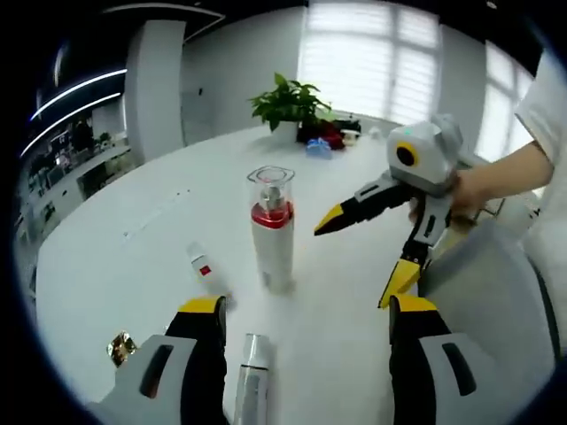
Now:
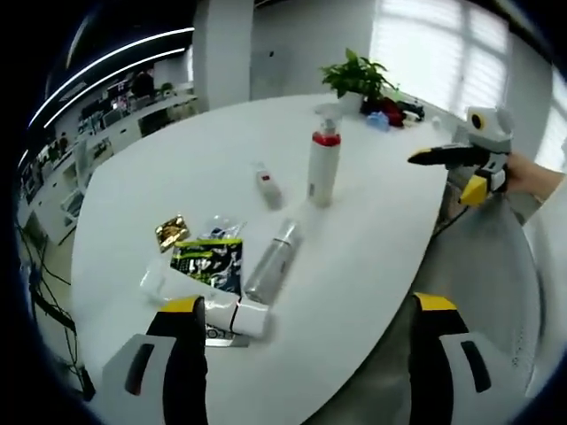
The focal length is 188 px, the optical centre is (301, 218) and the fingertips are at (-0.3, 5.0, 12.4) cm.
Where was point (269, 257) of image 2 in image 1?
[243, 390]
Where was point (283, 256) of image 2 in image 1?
[263, 383]
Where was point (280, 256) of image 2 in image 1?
[257, 385]
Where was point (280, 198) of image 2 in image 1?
[230, 297]
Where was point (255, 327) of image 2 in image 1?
out of view
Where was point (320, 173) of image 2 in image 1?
[273, 261]
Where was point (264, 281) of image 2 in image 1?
[246, 419]
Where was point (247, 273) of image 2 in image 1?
[230, 411]
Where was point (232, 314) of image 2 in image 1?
out of view
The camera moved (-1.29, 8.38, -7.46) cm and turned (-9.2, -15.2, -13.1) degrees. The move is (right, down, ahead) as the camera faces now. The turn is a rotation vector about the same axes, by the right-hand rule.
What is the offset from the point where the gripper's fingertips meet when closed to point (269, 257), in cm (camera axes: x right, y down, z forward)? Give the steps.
Same point in image 1: (243, 390)
Lens distortion: too large to triangulate
Depth by eye ≈ 22.8 cm
Right of the camera ≈ -4.0 cm
Down from the camera ≈ 4.9 cm
Offset = (right, down, depth) - fingertips = (-4.0, 4.9, 22.8) - (-0.3, 5.0, 12.4) = (-3.7, -0.1, 10.4) cm
Between the fingers? no
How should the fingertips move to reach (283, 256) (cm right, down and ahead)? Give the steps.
Same point in image 1: (263, 383)
Lens distortion: too large to triangulate
Depth by eye ≈ 23.6 cm
Right of the camera = (x - centre x) × depth / focal length = (283 - 301) × 23.6 / 188 = -2.3 cm
Down from the camera = (y - centre y) × depth / focal length = (256 - 218) × 23.6 / 188 = 4.8 cm
Offset = (right, down, depth) - fingertips = (-2.3, 4.8, 23.6) - (-0.3, 5.0, 12.4) = (-2.0, -0.2, 11.2) cm
Between the fingers? no
